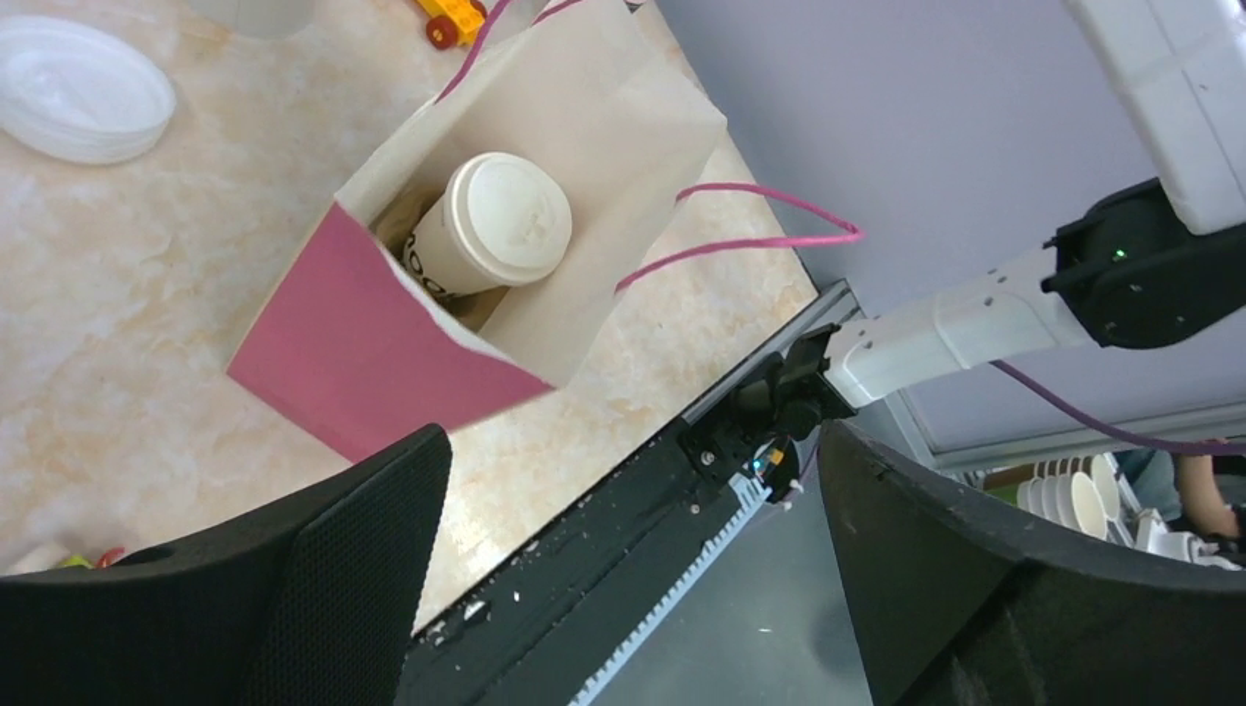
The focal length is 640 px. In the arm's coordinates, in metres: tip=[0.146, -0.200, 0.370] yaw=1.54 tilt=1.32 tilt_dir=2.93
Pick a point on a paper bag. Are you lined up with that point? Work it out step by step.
Paper bag: at (356, 356)
Where the gripper would land, going straight down: (321, 549)
Offset right in the image ≈ -0.031 m (measured in the arm's xy plane; from this camera angle, the point appears right of the landing spot)
Offset up in the image ≈ 0.072 m
Image right, in the arm's axes = (cos(yaw), sin(yaw)) = (cos(1.54), sin(1.54)) = (0.031, 1.000)
Image up, in the arm's axes = (-sin(yaw), cos(yaw)) = (-1.000, 0.031)
Move = offset right × image right + offset up × image up = -0.031 × (0.031, 1.000) + 0.072 × (-1.000, 0.031) = (-0.073, -0.029) m
Target = tip + move = (0.146, -0.200) + (-0.073, -0.029) = (0.073, -0.229) m
Length of the move = √((-0.073)² + (-0.029)²) = 0.079 m
Lined up (within 0.02 m)? 0.079 ≥ 0.02, so no
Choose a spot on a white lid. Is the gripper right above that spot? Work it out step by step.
White lid: at (507, 205)
Where the gripper would land, going straight down: (321, 549)
Offset right in the image ≈ 0.049 m
Offset up in the image ≈ 0.208 m
Image right, in the arm's axes = (cos(yaw), sin(yaw)) = (cos(1.54), sin(1.54)) = (0.031, 1.000)
Image up, in the arm's axes = (-sin(yaw), cos(yaw)) = (-1.000, 0.031)
Move = offset right × image right + offset up × image up = 0.049 × (0.031, 1.000) + 0.208 × (-1.000, 0.031) = (-0.206, 0.055) m
Target = tip + move = (0.146, -0.200) + (-0.206, 0.055) = (-0.060, -0.145) m
Length of the move = √((-0.206)² + 0.055²) = 0.213 m
Lined up (within 0.02 m)? 0.213 ≥ 0.02, so no
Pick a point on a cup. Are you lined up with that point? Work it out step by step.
Cup: at (491, 239)
Where the gripper would land, going straight down: (321, 549)
Offset right in the image ≈ 0.041 m
Offset up in the image ≈ 0.181 m
Image right, in the arm's axes = (cos(yaw), sin(yaw)) = (cos(1.54), sin(1.54)) = (0.031, 1.000)
Image up, in the arm's axes = (-sin(yaw), cos(yaw)) = (-1.000, 0.031)
Move = offset right × image right + offset up × image up = 0.041 × (0.031, 1.000) + 0.181 × (-1.000, 0.031) = (-0.180, 0.047) m
Target = tip + move = (0.146, -0.200) + (-0.180, 0.047) = (-0.034, -0.153) m
Length of the move = √((-0.180)² + 0.047²) = 0.186 m
Lined up (within 0.02 m)? 0.186 ≥ 0.02, so no
